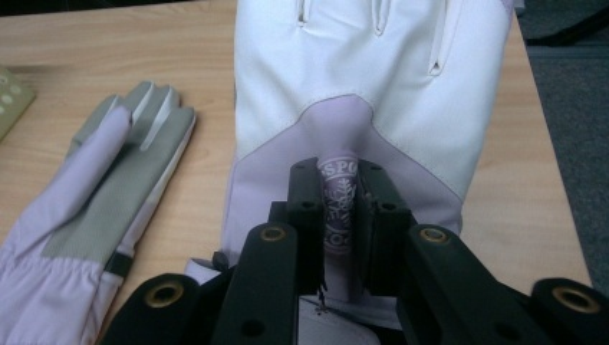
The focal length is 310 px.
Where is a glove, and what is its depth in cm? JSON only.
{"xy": [66, 252], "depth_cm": 21.8}
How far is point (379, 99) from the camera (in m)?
0.11
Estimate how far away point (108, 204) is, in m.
0.24
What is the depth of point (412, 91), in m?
0.12
